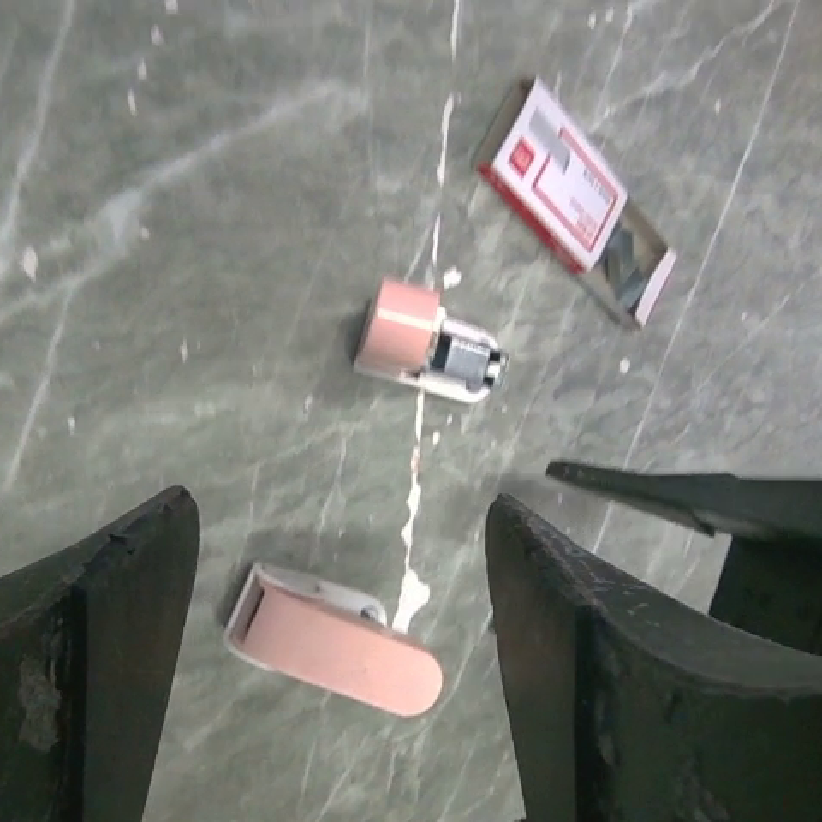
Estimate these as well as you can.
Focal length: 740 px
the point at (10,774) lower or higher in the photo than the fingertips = lower
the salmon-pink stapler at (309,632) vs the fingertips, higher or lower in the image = lower
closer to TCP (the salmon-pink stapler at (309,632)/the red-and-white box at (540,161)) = the salmon-pink stapler
